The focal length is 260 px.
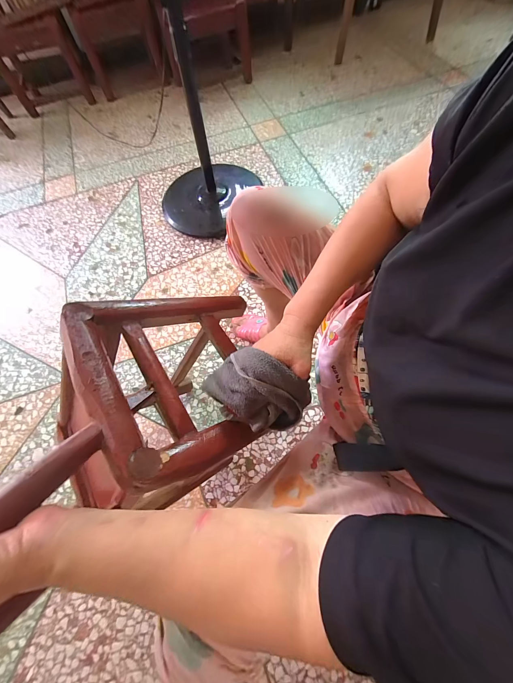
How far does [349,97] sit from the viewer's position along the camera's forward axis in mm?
1395

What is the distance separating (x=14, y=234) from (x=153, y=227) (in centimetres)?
61.5

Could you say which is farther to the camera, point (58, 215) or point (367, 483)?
point (58, 215)

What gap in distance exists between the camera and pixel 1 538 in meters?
0.202

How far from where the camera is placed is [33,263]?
1.067 metres

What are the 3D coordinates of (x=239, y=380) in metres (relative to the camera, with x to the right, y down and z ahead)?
(-0.022, 0.051, 0.340)

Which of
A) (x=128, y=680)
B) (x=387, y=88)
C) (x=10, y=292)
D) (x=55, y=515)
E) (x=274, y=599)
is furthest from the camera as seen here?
(x=387, y=88)

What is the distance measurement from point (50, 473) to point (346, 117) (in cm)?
178.8

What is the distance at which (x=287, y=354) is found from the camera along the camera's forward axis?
0.333 metres

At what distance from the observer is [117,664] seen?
586mm

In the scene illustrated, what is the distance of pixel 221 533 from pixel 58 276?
46.40 inches

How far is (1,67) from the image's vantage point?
1.375 metres

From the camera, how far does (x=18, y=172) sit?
1.298 m

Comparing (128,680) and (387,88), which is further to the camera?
(387,88)

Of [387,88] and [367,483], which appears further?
[387,88]

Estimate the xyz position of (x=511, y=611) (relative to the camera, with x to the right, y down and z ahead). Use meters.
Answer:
(0.120, 0.127, 0.123)

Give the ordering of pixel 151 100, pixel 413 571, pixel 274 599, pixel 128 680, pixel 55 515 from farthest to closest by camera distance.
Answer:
pixel 151 100
pixel 128 680
pixel 55 515
pixel 274 599
pixel 413 571

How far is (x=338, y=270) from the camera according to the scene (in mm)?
353

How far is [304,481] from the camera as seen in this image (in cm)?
34.8

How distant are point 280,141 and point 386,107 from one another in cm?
56.9

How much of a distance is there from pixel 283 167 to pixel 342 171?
26.6cm

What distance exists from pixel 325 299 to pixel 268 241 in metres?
0.183

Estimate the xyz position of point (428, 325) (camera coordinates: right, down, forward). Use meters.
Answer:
(0.145, -0.013, 0.221)
